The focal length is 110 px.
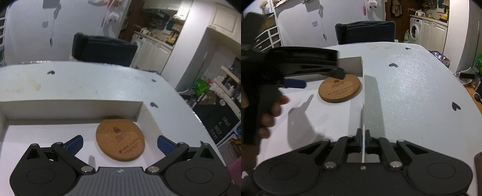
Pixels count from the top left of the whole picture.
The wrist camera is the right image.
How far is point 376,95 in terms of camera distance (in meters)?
0.228

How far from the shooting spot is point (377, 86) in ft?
0.806

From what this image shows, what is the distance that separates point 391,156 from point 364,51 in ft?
1.369

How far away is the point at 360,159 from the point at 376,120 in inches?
2.93

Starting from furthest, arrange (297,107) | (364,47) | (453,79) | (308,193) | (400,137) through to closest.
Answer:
(364,47) > (453,79) > (297,107) > (400,137) > (308,193)

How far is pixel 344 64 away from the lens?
0.857 ft

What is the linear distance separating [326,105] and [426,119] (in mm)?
191

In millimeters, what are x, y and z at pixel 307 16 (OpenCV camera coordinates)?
(-569, -883, 742)

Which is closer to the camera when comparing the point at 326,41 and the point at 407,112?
the point at 407,112

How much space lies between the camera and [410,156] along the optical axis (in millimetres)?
61

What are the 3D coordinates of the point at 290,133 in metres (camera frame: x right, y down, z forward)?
(-0.139, 0.055, 0.172)

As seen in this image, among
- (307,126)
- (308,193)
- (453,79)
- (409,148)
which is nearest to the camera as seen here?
(308,193)

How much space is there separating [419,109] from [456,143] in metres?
0.099

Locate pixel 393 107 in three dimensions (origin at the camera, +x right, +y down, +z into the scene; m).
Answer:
(0.054, 0.006, 0.201)

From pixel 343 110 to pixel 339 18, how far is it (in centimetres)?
104.4

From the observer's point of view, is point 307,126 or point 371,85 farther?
point 371,85

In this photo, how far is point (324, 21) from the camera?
2.683 ft

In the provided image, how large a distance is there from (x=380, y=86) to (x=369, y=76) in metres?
0.047

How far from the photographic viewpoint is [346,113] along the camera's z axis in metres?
0.198

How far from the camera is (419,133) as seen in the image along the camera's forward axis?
0.528 ft

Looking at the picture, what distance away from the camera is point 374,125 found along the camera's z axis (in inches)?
7.07

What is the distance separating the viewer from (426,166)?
48mm

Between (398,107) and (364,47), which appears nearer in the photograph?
(398,107)
